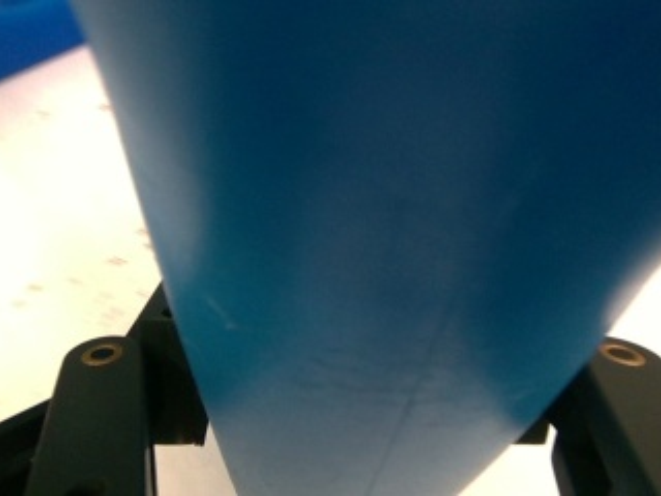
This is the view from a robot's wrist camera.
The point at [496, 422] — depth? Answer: Around 74 mm.
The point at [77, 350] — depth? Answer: Around 70 mm.
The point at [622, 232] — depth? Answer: Around 45 mm.
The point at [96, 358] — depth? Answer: Around 71 mm.
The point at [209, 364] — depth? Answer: Around 66 mm.
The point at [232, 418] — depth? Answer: Around 75 mm.
